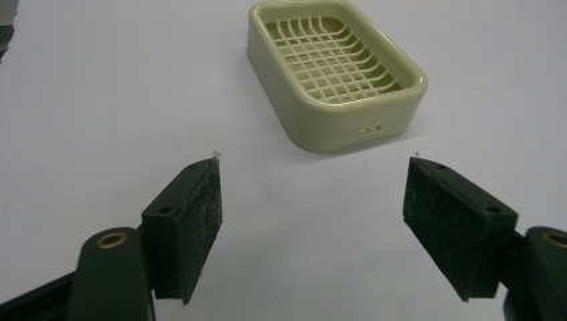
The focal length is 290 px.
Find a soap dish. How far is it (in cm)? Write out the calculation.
Position in the image: (334, 70)
Edge pixels: (269, 99), (388, 38)
Span in the image = sqrt((388 - 269)**2 + (99 - 38)**2) = 134 px
True span ~ 9.2 cm
Distance = focal length * true span / span in the image = 290 * 9.2 / 134 = 19.9 cm
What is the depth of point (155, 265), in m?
0.069
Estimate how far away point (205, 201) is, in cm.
8.5
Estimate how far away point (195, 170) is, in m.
0.091
